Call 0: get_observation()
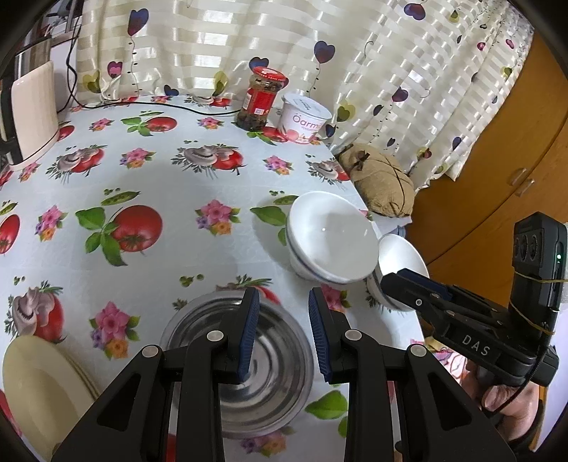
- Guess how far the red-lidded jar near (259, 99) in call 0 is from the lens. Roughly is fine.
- Around 36cm.
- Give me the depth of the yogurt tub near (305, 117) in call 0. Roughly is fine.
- It's 40cm away.
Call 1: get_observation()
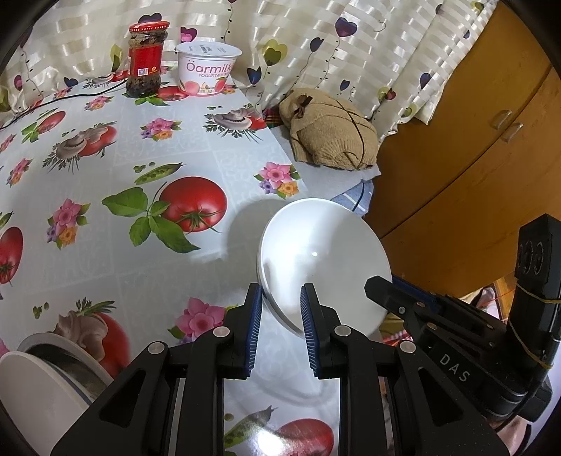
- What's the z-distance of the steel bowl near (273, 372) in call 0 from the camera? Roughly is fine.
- I'd estimate 18cm.
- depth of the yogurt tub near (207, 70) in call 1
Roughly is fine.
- 25cm, roughly.
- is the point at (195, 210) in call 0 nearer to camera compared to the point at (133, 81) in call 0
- yes
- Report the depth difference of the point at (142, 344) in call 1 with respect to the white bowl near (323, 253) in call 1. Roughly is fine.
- That's about -7cm.
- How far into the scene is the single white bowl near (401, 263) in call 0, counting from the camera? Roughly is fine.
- I'd estimate 29cm.
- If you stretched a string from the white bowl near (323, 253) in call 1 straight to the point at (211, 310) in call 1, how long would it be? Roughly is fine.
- That's roughly 11cm.
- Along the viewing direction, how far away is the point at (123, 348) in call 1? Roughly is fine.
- 12cm or so.
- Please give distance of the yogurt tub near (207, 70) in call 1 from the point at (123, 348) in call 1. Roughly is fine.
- Approximately 37cm.
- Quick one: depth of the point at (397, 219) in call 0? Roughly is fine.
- It's roughly 72cm from the lens.
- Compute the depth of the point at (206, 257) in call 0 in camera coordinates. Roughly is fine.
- I'd say 23cm.
